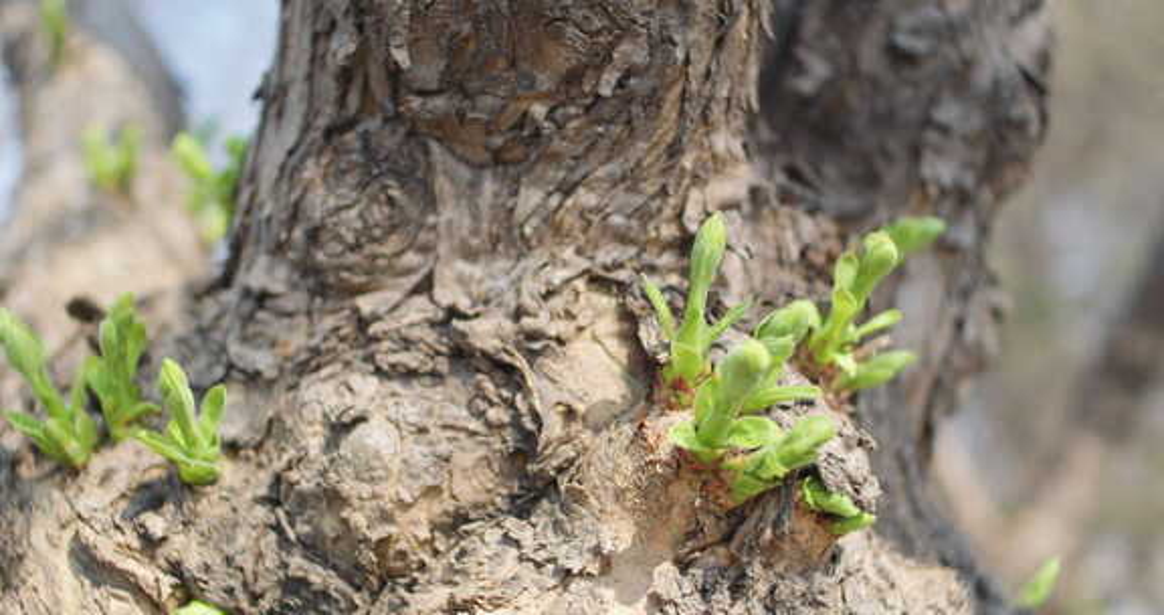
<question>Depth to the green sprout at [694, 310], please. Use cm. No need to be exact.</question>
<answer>Its depth is about 22 cm.</answer>
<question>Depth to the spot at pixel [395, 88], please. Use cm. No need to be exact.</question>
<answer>Its depth is about 25 cm.</answer>
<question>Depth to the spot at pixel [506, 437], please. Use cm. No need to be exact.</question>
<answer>Its depth is about 24 cm.</answer>
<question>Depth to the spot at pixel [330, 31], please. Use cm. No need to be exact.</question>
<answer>Its depth is about 25 cm.</answer>
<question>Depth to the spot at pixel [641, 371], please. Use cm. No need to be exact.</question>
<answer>Its depth is about 24 cm.</answer>
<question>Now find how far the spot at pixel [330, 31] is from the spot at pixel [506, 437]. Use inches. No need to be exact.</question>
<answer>About 3 in apart.</answer>
